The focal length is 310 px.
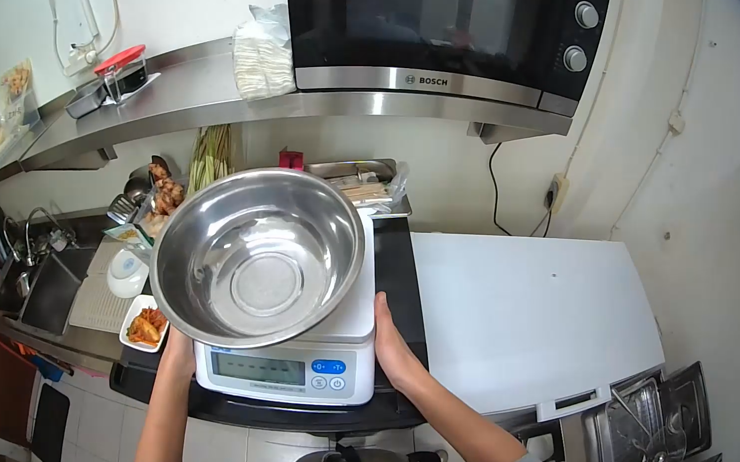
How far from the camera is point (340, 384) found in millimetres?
345

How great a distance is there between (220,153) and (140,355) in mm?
406

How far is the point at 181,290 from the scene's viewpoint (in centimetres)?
29.3

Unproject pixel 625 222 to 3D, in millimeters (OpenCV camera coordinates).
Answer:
(1169, -57, 1019)

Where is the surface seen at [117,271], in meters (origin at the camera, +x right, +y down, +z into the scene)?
(-0.842, 0.127, 0.756)

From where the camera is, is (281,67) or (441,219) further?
(441,219)

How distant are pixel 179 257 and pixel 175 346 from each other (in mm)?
116

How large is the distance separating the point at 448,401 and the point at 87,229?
139.9 centimetres

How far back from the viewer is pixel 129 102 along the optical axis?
430 mm

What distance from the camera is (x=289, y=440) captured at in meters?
1.130

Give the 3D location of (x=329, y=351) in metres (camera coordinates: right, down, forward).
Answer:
(-0.047, 0.145, 0.344)

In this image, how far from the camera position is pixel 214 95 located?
573 millimetres

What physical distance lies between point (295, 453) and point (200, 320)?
4.098ft

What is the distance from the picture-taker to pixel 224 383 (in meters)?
0.332

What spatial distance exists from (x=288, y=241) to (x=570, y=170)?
0.998 meters

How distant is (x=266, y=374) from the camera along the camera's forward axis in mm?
341

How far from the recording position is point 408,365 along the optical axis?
321mm

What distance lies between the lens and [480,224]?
1089 mm

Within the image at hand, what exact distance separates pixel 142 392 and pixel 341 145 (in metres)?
0.754

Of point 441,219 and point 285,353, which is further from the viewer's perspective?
point 441,219
